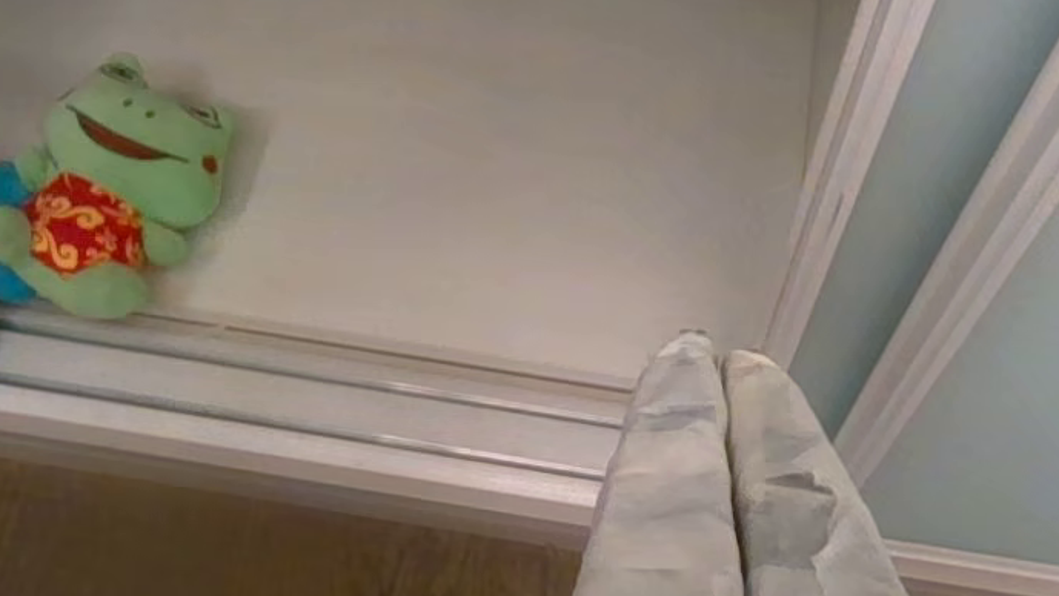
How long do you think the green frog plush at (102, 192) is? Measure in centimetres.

Roughly 17.1 cm.

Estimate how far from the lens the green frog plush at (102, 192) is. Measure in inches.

The depth is 27.8 in.

